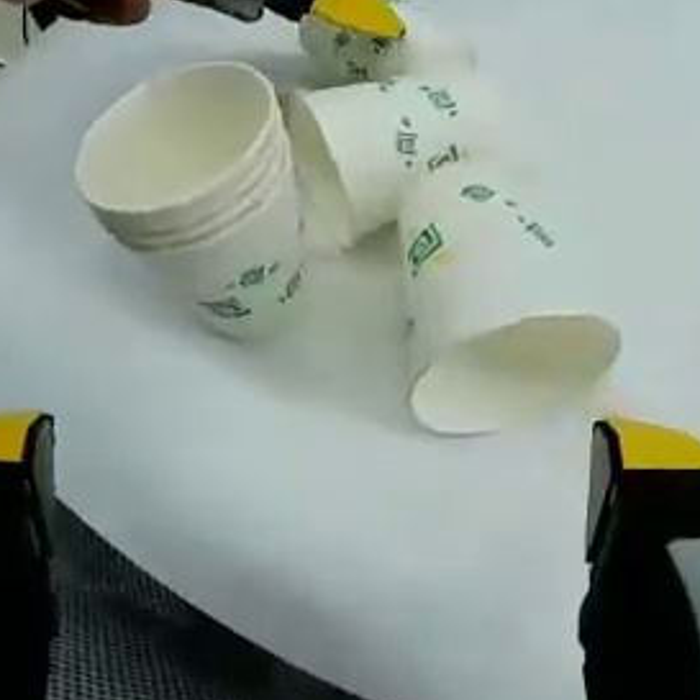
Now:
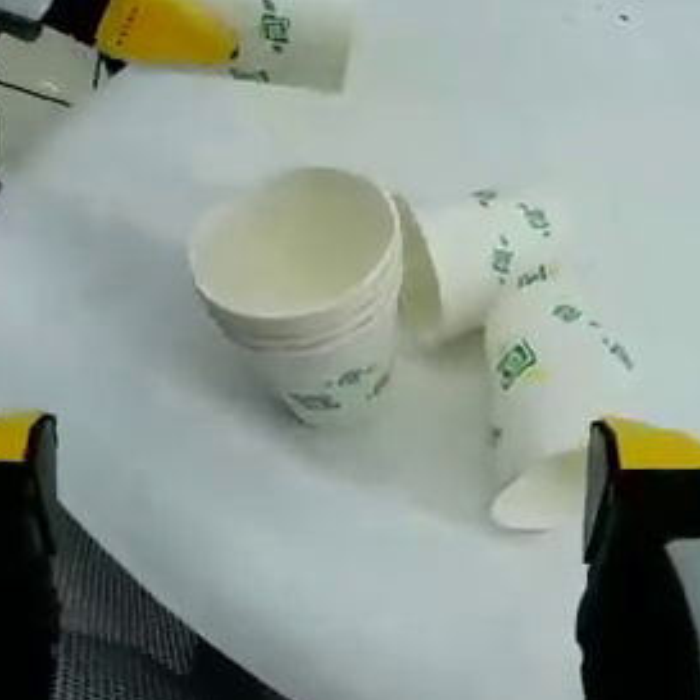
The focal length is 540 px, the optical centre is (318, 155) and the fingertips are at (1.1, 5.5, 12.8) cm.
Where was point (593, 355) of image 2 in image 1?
[508, 235]
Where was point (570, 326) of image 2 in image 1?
[482, 206]
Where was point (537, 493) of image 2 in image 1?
[455, 385]
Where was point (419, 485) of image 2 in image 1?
[339, 388]
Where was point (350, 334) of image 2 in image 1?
[237, 222]
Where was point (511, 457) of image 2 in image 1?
[425, 347]
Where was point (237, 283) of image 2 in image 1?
[119, 183]
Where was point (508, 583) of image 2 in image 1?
[439, 490]
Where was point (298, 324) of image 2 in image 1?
[179, 214]
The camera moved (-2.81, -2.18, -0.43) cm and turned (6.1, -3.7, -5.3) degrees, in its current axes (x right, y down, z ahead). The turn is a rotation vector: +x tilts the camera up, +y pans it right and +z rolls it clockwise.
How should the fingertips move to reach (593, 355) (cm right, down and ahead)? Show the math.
In image 1: (508, 235)
Lens distortion: too large to triangulate
Depth: about 16.3 cm
Right of the camera: about 9.7 cm
Down from the camera: about 7.0 cm
From the fingertips = (right, down, depth) - fingertips = (9.7, 7.0, 16.3) - (1.1, 5.5, 12.8) = (8.6, 1.5, 3.5) cm
Would closing now pinch that exact spot? no
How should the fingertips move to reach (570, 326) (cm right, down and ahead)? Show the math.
In image 1: (482, 206)
Lens distortion: too large to triangulate
Depth: about 17.7 cm
Right of the camera: about 9.3 cm
Down from the camera: about 6.3 cm
From the fingertips = (right, down, depth) - fingertips = (9.3, 6.3, 17.7) - (1.1, 5.5, 12.8) = (8.2, 0.8, 4.9) cm
Would closing now pinch that exact spot? no
